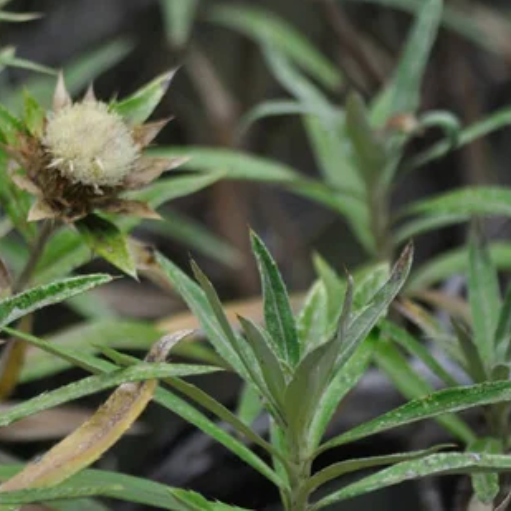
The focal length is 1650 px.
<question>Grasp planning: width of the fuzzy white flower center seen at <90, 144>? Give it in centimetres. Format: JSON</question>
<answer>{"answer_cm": 2.3}</answer>
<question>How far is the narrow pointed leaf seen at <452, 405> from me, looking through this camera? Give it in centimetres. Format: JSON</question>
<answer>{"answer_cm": 39.6}</answer>
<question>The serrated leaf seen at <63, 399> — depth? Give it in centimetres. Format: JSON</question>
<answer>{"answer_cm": 39.2}</answer>
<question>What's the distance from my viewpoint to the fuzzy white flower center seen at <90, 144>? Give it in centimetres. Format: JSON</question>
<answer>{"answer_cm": 40.2}</answer>
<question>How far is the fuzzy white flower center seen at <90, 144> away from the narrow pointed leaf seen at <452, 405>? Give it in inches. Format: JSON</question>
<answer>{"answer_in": 4.2}</answer>
